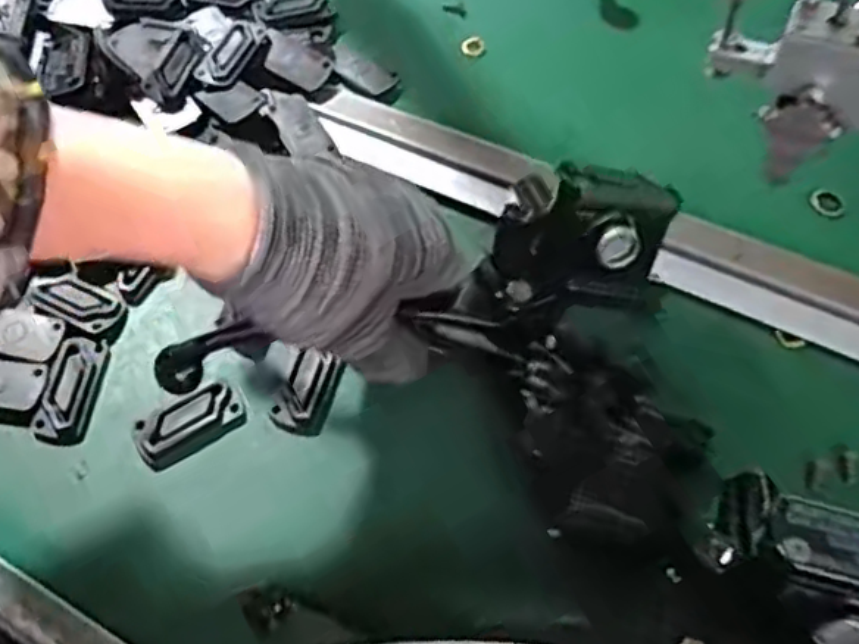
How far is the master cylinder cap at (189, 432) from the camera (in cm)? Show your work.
Endpoints: (137, 452), (240, 395)
Actual size ≈ 5.2 cm
Size in the image = √((240 - 137)² + (452 - 395)²) = 118 px
Focal length ≈ 870 px
Depth = focal length · actual size / size in the image = 870 · 5.2 / 118 = 38.3 cm
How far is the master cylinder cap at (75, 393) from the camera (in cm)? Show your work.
Endpoints: (89, 339), (53, 446)
Actual size ≈ 5.2 cm
Size in the image = √((89 - 53)² + (446 - 339)²) = 113 px
Depth = focal length · actual size / size in the image = 870 · 5.2 / 113 = 40.0 cm
